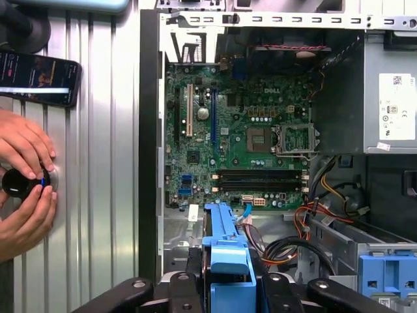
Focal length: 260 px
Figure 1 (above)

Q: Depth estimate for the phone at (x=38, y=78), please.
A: About 44.0 cm
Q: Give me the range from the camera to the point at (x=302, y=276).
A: About 39.9 cm
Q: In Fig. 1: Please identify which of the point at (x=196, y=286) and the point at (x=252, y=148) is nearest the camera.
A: The point at (x=196, y=286)
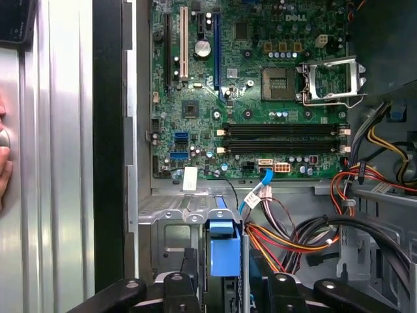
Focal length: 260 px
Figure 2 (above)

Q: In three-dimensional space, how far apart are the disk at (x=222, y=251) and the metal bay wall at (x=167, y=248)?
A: About 17.6 cm
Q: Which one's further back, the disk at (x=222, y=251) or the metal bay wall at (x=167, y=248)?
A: The metal bay wall
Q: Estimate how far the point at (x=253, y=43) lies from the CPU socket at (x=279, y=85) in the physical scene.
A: About 6.1 cm
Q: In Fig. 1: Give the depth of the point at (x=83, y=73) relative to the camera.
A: About 45.2 cm
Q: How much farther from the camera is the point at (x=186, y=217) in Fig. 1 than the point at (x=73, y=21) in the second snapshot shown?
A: 10.4 cm
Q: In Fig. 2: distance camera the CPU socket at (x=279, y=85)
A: About 32.4 cm
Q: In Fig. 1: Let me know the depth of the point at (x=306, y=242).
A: About 38.4 cm
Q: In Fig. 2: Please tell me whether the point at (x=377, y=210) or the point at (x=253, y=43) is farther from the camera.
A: The point at (x=253, y=43)
